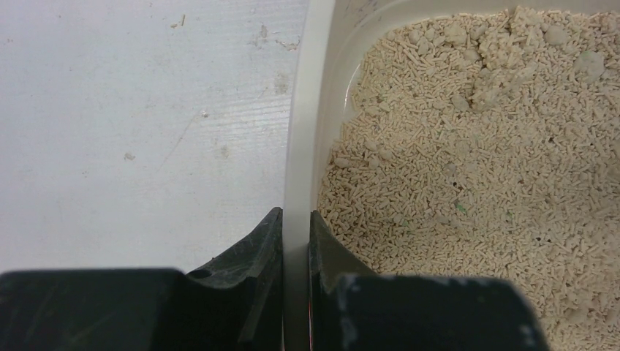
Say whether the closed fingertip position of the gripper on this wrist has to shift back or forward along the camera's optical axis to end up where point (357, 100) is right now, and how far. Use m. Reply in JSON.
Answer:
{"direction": "forward", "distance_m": 0.033}

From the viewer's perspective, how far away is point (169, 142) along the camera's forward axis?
9.79 inches

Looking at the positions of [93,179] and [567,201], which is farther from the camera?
[93,179]

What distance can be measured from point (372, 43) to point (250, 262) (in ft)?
0.49

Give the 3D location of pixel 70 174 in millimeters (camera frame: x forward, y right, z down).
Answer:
(258, -196, -4)

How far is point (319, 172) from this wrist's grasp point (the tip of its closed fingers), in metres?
0.04

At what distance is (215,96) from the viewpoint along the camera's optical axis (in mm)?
242

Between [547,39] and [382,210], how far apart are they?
0.14m

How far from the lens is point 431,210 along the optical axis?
18.7 centimetres

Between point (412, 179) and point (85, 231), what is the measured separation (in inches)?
10.34

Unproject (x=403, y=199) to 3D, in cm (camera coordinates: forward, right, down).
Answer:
(18.5, 5.6, 1.2)

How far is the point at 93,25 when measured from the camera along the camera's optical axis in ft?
0.80

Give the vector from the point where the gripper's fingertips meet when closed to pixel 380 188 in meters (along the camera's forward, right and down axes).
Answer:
(0.034, 0.047, -0.012)

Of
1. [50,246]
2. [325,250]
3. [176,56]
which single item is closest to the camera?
[325,250]

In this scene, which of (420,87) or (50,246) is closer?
(420,87)

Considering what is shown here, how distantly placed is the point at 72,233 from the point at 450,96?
308 mm

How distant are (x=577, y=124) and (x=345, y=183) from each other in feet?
0.48

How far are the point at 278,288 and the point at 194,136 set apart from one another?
176 millimetres

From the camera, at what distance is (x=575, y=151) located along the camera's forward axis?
0.625 ft

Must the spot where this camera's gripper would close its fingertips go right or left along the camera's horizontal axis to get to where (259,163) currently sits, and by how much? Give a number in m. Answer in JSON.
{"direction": "left", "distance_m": 0.033}

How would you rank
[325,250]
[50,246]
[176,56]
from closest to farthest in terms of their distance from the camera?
[325,250]
[176,56]
[50,246]

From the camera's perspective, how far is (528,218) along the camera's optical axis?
7.53 inches

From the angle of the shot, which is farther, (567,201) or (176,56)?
(176,56)

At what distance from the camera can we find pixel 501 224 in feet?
0.62

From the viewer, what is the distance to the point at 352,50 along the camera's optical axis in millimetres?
177

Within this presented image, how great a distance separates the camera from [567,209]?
192mm

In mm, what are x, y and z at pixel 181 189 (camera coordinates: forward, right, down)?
(252, -101, 8)
